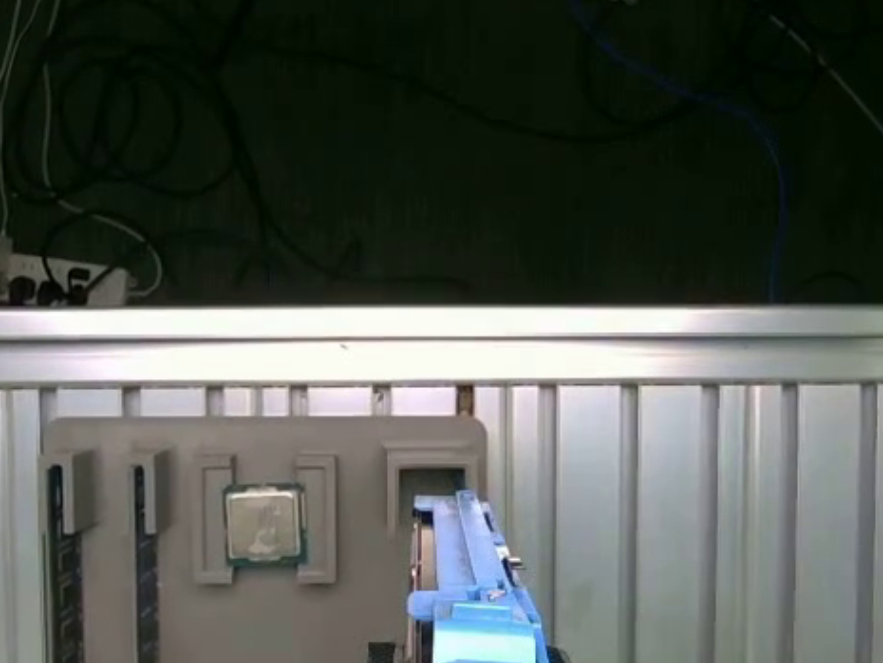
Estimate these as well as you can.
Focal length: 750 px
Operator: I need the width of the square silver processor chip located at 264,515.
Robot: My estimate is 0.034 m.
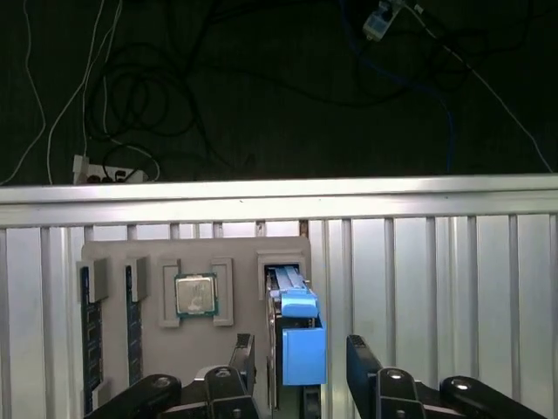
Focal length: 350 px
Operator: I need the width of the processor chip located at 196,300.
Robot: My estimate is 0.033 m.
